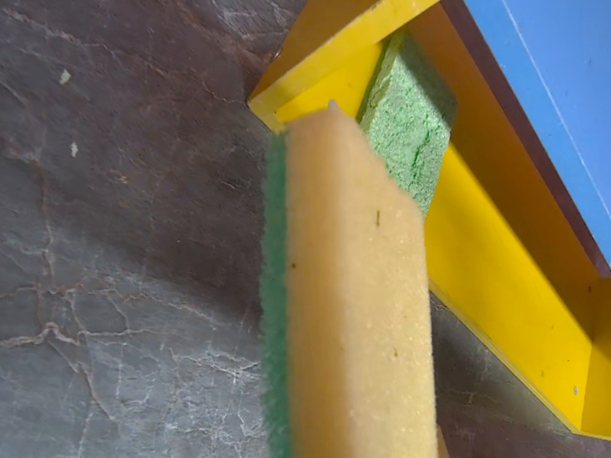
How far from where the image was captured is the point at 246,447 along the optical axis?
0.720 ft

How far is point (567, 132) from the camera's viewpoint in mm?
165

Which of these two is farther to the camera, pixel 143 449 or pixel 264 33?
pixel 264 33

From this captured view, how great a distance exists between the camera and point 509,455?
36.9 cm

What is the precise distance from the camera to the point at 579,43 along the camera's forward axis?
0.602ft

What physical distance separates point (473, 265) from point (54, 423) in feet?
0.994

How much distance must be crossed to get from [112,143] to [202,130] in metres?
0.046

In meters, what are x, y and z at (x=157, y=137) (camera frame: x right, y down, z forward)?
(-0.071, -0.040, 0.218)

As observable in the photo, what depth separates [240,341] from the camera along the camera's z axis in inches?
8.95

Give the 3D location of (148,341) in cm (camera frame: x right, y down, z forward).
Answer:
(-7.3, 5.1, 20.0)

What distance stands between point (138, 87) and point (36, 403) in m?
0.139

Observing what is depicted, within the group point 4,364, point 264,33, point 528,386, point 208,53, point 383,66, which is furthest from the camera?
point 528,386

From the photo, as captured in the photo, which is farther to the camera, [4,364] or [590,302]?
[590,302]

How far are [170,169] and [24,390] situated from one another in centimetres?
10.9

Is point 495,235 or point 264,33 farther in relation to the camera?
point 495,235

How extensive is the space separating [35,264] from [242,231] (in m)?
0.096

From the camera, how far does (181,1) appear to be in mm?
238

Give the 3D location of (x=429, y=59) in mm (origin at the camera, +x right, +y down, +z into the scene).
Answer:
(90, -112, 309)

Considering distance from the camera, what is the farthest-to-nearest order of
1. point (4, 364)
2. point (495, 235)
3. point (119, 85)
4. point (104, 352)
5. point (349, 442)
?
1. point (495, 235)
2. point (119, 85)
3. point (104, 352)
4. point (4, 364)
5. point (349, 442)

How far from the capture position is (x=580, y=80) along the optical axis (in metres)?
0.180

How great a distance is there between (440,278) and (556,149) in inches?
6.23

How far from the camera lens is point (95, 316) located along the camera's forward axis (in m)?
0.189

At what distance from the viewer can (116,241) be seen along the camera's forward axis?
0.199 m
